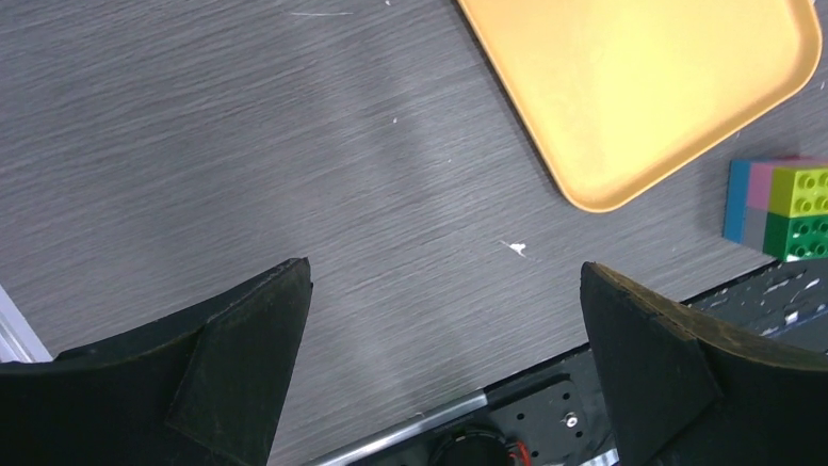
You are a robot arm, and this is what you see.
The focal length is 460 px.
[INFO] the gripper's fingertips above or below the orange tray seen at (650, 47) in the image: below
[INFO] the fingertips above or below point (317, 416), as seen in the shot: above
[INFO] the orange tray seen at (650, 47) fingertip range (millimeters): 261
